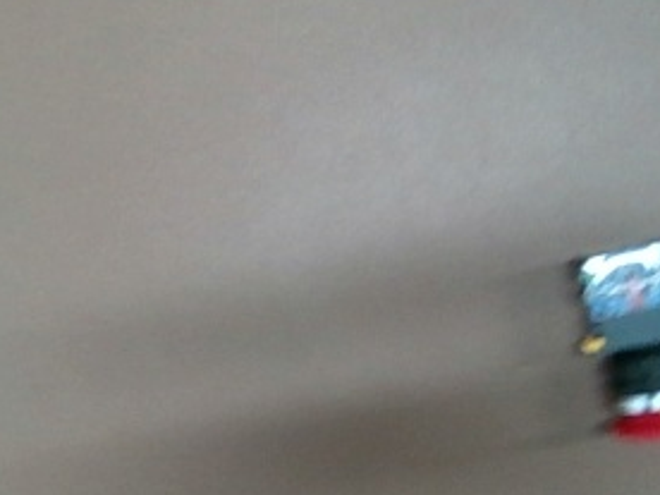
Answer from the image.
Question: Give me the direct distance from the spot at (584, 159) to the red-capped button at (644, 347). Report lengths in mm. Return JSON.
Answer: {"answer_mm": 83}

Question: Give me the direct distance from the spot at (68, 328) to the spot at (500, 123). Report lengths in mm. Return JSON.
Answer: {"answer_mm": 217}

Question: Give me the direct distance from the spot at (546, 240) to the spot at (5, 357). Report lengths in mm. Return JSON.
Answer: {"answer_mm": 255}

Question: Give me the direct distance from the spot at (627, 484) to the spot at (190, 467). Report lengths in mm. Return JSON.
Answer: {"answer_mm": 194}

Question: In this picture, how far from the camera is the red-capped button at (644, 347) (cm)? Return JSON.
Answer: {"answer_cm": 37.8}

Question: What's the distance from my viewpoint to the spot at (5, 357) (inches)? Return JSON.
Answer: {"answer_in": 17.0}

